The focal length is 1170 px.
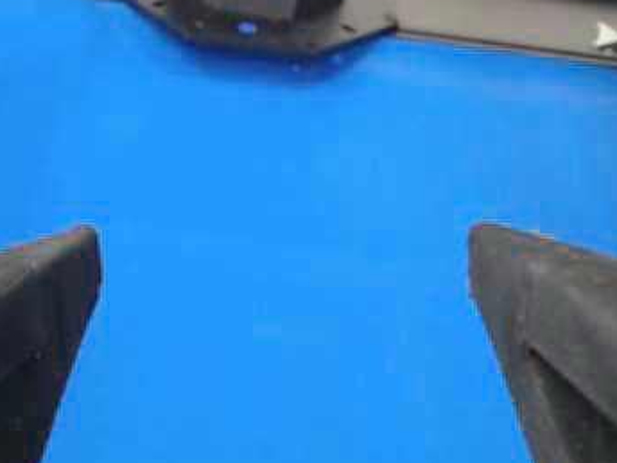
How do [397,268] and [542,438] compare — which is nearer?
[542,438]

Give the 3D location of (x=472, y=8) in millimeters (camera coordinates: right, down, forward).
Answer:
(119, -162, 843)

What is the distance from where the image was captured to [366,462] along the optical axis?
507 mm

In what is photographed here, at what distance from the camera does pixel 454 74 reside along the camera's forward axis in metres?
0.762

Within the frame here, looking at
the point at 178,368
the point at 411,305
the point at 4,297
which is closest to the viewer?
the point at 4,297

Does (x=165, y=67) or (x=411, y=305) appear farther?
(x=165, y=67)

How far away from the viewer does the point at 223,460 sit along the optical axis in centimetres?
49.3

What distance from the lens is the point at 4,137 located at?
64.2 cm

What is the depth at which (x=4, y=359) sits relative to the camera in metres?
0.121

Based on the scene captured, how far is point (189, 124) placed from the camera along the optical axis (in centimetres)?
68.3

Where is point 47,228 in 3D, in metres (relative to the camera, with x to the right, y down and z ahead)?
(-0.132, -0.001, 0.588)

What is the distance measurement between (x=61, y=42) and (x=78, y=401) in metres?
0.300

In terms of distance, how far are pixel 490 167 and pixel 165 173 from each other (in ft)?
0.634

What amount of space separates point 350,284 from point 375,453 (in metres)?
0.110

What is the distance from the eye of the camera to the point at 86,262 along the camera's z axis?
0.152 meters

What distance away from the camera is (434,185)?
67.0cm

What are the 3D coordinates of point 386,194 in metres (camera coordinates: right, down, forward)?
(0.044, -0.021, 0.659)

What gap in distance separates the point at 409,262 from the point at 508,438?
121mm

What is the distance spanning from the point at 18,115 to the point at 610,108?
0.375 metres

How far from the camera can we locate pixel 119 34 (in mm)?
744

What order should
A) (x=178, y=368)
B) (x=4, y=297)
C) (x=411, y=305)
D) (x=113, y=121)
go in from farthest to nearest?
(x=113, y=121) → (x=411, y=305) → (x=178, y=368) → (x=4, y=297)

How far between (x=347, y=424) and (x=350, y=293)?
88 millimetres

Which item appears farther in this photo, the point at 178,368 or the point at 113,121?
the point at 113,121
